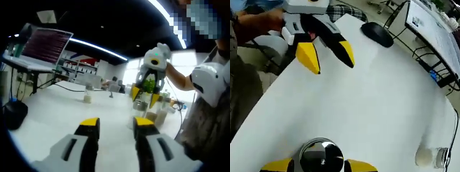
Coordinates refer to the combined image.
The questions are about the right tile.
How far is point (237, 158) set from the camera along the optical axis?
0.125 meters

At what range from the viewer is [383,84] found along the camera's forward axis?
0.281m

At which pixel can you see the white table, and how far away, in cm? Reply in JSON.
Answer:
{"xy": [379, 105], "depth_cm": 25.4}

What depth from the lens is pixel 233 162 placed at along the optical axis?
11.8cm

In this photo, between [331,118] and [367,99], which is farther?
[367,99]

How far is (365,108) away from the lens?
241 mm

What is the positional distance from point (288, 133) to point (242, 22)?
0.288m

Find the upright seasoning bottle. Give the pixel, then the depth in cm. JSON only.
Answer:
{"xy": [320, 159], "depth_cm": 10.4}

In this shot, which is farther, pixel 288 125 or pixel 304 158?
pixel 288 125

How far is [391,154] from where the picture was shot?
220mm

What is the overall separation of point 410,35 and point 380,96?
1.893m

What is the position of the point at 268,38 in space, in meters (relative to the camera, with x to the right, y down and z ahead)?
(-0.250, -0.180, 0.344)

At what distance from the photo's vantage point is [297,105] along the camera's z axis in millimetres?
203

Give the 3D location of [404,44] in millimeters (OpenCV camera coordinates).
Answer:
(999, -696, 1784)

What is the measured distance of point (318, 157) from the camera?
10.5cm

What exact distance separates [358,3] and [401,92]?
93.19 inches

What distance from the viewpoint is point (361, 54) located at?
29.9 cm

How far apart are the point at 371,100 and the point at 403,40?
1.947m

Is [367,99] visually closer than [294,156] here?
No
